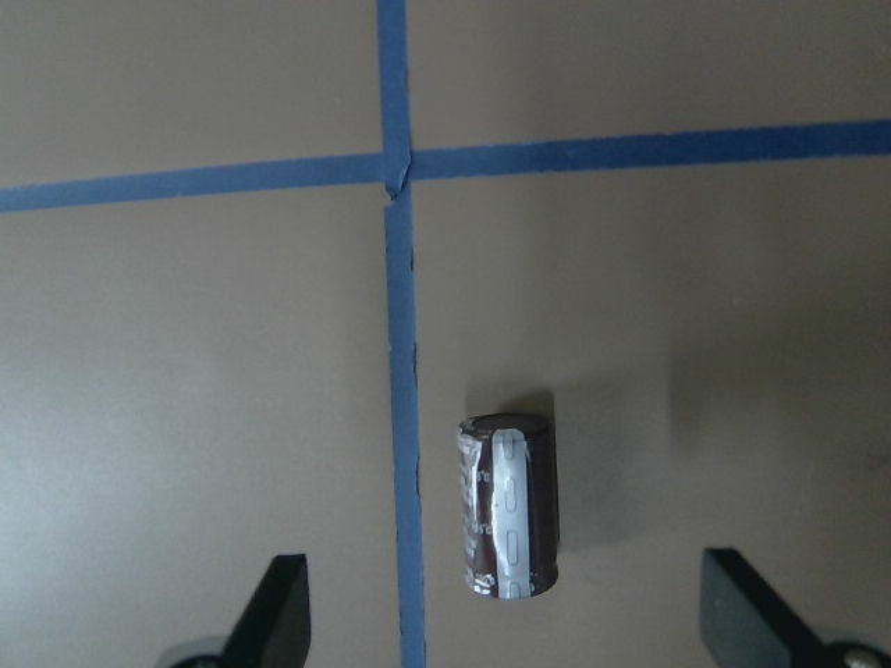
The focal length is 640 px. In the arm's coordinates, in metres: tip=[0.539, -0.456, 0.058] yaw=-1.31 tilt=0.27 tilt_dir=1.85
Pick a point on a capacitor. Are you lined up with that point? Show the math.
Capacitor: at (511, 508)
Spot straight below the gripper: (520, 517)
Gap right in the picture ≈ -0.002 m
Gap up in the picture ≈ 0.003 m
Picture right, in the arm's axes = (cos(yaw), sin(yaw)) = (cos(-1.31), sin(-1.31)) = (0.258, -0.966)
Picture up, in the arm's axes = (-sin(yaw), cos(yaw)) = (0.966, 0.258)
Move = gap right · picture right + gap up · picture up = -0.002 · (0.258, -0.966) + 0.003 · (0.966, 0.258) = (0.002, 0.003) m
Target = tip + move = (0.539, -0.456) + (0.002, 0.003) = (0.541, -0.453) m
Distance to move = √(0.002² + 0.003²) = 0.004 m
Lined up (within 0.02 m)? 0.004 < 0.02, so yes
